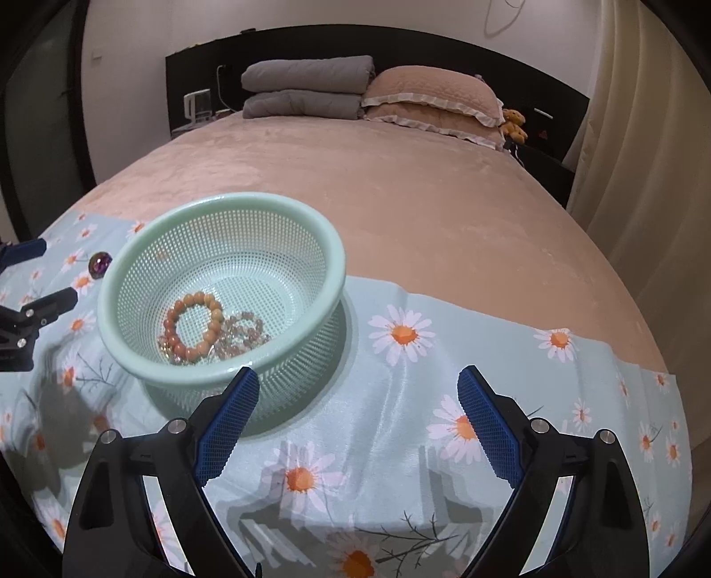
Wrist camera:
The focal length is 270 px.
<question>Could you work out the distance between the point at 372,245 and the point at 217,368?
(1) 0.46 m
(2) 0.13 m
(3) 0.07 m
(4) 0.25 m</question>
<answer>4</answer>
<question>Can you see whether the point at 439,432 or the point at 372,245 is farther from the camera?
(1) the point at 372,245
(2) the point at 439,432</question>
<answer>1</answer>
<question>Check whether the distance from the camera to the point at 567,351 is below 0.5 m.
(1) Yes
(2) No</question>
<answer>1</answer>
